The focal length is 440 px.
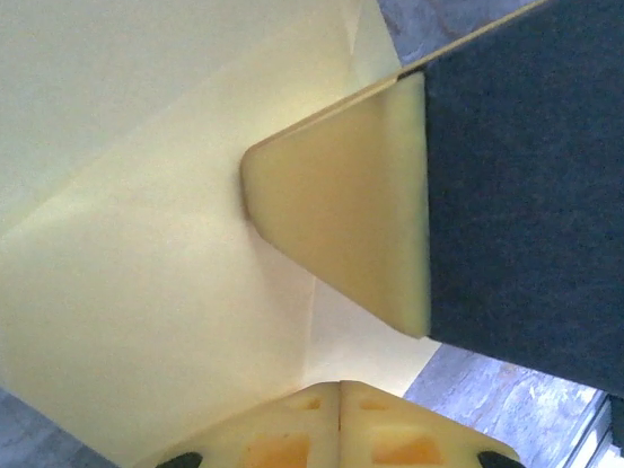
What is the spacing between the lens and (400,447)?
70mm

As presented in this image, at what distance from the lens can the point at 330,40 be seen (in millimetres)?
91

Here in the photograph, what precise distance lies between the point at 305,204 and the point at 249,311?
0.032m

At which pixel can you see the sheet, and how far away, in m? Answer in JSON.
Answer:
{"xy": [133, 253], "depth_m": 0.075}

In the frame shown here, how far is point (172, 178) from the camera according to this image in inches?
3.01

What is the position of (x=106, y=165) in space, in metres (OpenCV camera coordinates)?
(-0.032, -0.011, 0.070)

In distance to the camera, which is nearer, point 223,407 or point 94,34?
point 94,34

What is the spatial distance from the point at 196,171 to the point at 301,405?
1.79 inches

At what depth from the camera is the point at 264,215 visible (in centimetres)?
7.8

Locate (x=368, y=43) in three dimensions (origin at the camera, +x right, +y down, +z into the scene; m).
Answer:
(0.012, -0.042, 0.097)

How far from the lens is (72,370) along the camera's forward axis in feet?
0.238

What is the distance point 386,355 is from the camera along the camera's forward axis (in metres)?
0.119

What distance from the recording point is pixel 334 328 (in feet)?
0.348

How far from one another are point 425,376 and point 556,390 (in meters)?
0.106

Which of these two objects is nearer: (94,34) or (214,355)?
(94,34)

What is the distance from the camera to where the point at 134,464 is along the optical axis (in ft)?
0.268

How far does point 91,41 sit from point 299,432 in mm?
67
